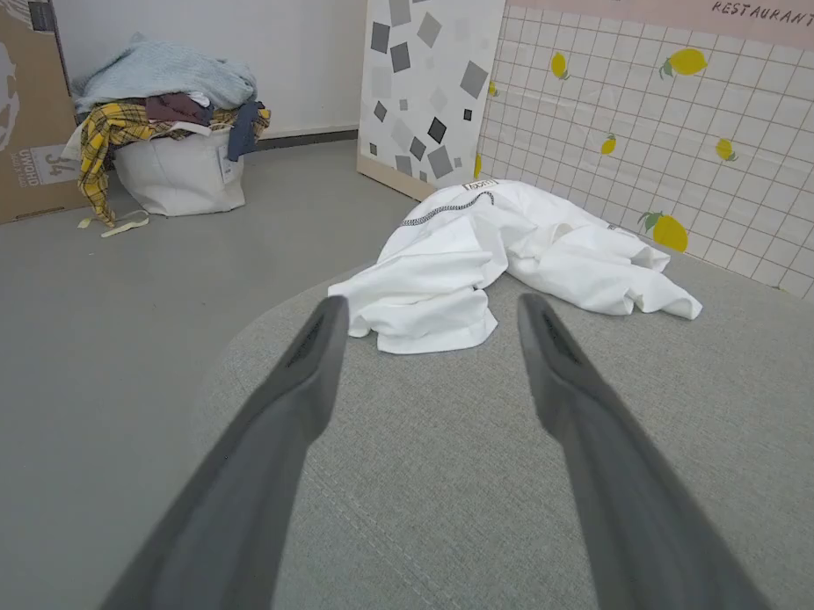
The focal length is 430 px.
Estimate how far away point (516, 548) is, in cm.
22.2
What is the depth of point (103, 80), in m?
1.082
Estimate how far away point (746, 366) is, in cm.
33.8
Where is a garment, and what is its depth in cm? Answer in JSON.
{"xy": [156, 68], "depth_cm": 106.7}
